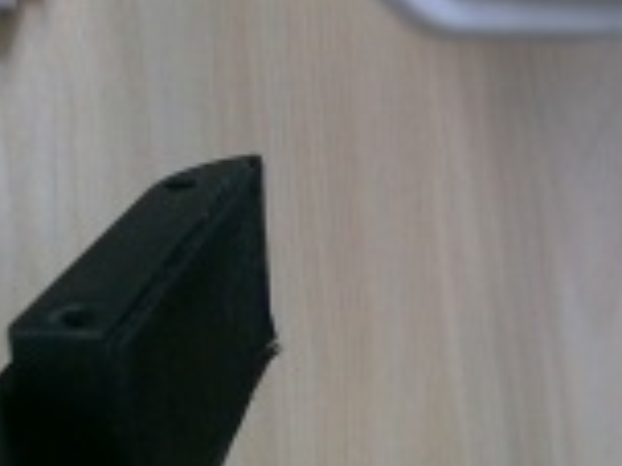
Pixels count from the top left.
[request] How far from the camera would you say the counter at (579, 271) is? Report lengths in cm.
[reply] ~27.5 centimeters
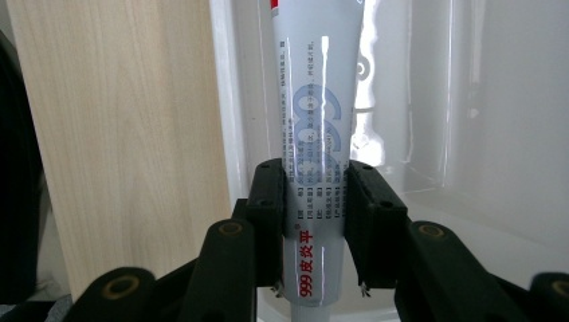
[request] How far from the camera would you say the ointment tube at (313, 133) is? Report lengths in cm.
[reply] ~8.6 centimeters
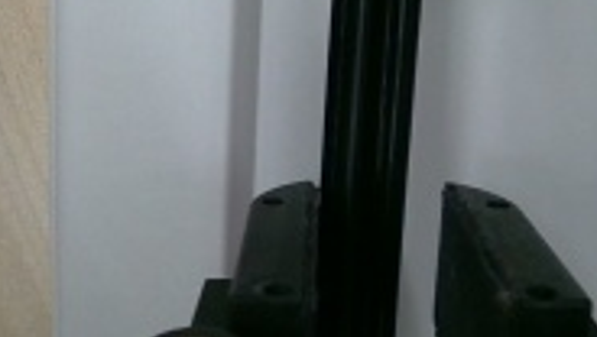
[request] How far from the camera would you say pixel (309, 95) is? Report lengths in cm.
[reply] ~13.2 centimeters
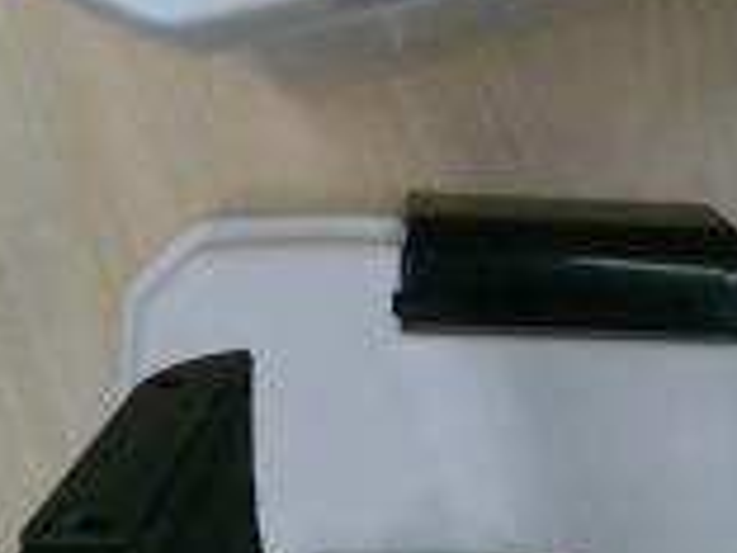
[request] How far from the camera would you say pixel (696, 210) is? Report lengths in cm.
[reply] ~21.4 centimeters
